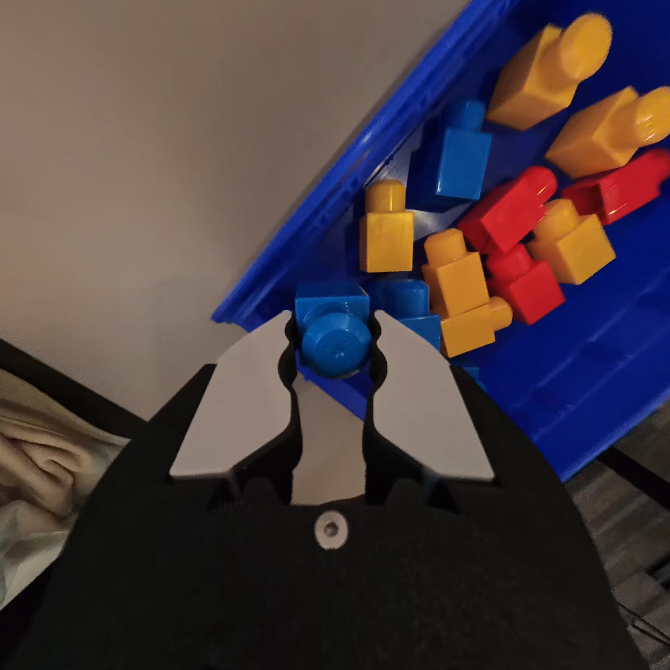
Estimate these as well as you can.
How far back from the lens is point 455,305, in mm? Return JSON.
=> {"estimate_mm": 204}
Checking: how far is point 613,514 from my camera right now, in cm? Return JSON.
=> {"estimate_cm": 141}
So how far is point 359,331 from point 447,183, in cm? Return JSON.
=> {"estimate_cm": 13}
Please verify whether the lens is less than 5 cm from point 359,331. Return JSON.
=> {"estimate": false}
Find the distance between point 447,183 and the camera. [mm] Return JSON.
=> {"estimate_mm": 178}
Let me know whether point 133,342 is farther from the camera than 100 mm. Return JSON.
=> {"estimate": true}
